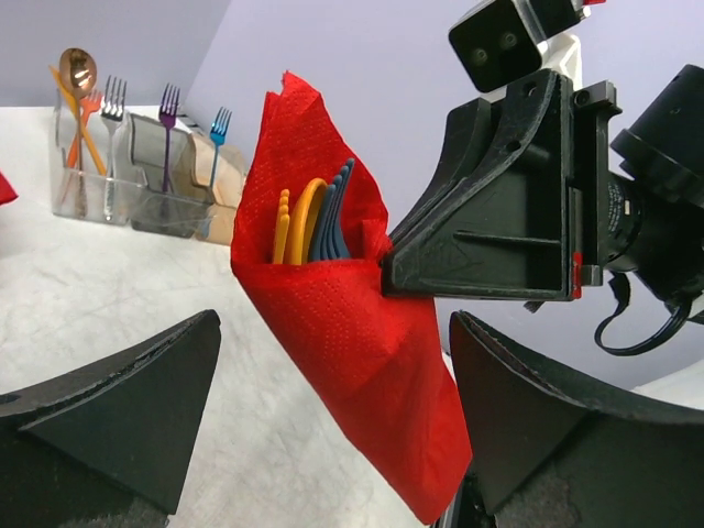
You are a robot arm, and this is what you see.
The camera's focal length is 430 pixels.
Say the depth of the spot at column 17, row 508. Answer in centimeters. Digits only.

6.3

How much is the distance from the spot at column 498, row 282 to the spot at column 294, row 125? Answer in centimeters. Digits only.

10.6

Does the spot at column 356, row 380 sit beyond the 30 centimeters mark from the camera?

No

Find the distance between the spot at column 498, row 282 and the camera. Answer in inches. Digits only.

7.0

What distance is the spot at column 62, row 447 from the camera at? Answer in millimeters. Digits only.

68

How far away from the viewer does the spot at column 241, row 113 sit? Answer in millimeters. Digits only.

799

